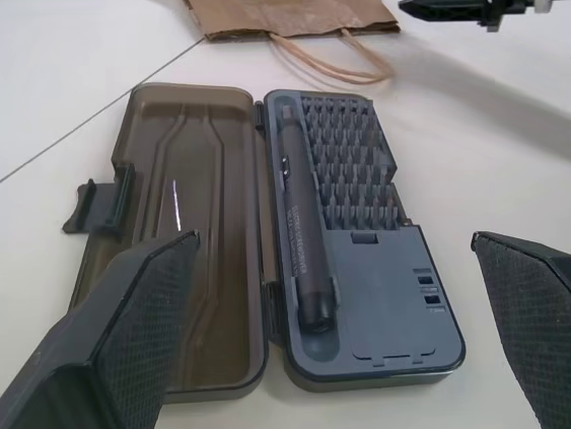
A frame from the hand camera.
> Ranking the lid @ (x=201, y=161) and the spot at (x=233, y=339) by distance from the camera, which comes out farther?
the lid @ (x=201, y=161)
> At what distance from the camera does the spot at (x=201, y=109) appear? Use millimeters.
274 millimeters
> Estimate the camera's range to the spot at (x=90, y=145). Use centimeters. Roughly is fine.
25 centimeters
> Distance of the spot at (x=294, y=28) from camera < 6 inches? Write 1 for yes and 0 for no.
0
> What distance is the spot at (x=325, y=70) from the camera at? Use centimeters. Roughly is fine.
34 centimeters
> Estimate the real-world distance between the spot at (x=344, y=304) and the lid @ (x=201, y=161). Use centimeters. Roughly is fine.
12 centimeters
